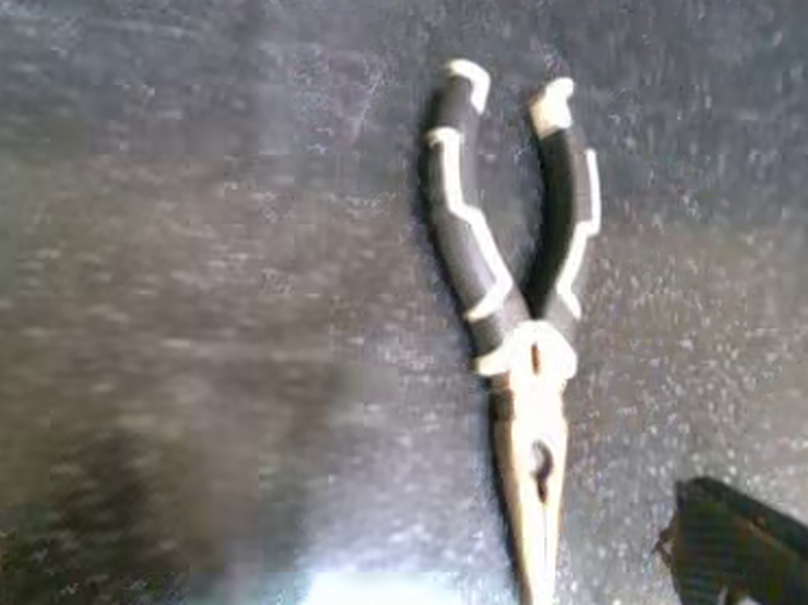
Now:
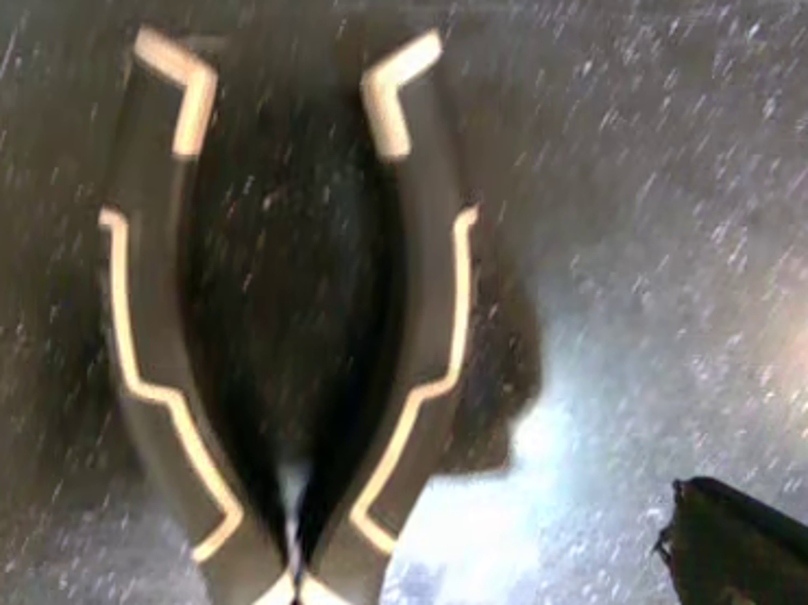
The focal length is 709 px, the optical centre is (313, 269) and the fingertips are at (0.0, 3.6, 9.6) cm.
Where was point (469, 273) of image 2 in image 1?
[596, 177]
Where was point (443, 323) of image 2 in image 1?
[589, 199]
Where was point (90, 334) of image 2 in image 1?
[411, 206]
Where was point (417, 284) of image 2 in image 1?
[576, 179]
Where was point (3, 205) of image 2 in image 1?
[369, 140]
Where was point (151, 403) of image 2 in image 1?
[466, 218]
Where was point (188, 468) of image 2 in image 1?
[480, 257]
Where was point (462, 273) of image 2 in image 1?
[594, 176]
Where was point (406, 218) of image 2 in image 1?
[569, 151]
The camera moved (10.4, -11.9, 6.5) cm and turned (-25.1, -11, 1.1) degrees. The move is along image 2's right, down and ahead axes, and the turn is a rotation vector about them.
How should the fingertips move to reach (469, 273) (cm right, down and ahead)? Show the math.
Same point in image 1: (596, 177)
Lens distortion: small
With the camera's turn undone = (596, 177) rotated by (25.1, 11, -1.1) degrees = (841, -228)
Shift in y = -228 - 273 = -501 px
Pixels from centre = -228 - 269 = -497 px
Depth = (focal length · move down - pixels from centre · move ahead) / shift = (709 · (-11.9) - (-497) · 6.5) / (-501) = (-8437.1 - (-3230.5)) / (-501) = -5206.6 / (-501) = 10.4 cm
Right of the camera = (x - centre x) · depth / focal length = (469 - 313) · 10.4 / 709 = 2.3 cm
Down from the camera = (y - centre y) · depth / focal length = (273 - 269) · 10.4 / 709 = 0.1 cm
Offset = (right, down, depth) - fingertips = (2.3, 0.1, 10.4) - (0.0, 3.6, 9.6) = (2.3, -3.5, 0.8) cm
If I closed now, would that point be between the fingertips? no
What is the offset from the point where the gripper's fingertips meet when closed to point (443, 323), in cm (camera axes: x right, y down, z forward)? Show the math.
Same point in image 1: (589, 199)
Lens distortion: small
With the camera's turn undone = (589, 199) rotated by (25.1, 11, -1.1) degrees = (824, -193)
Shift in y = -193 - 323 = -516 px
Pixels from centre = -193 - 269 = -462 px
Depth = (focal length · move down - pixels from centre · move ahead) / shift = (709 · (-11.9) - (-462) · 6.5) / (-516) = (-8437.1 - (-3003)) / (-516) = -5434.1 / (-516) = 10.5 cm
Right of the camera = (x - centre x) · depth / focal length = (443 - 313) · 10.5 / 709 = 1.9 cm
Down from the camera = (y - centre y) · depth / focal length = (323 - 269) · 10.5 / 709 = 0.8 cm
Offset = (right, down, depth) - fingertips = (1.9, 0.8, 10.5) - (0.0, 3.6, 9.6) = (1.9, -2.8, 0.9) cm
If I closed now, would that point be between the fingertips? no
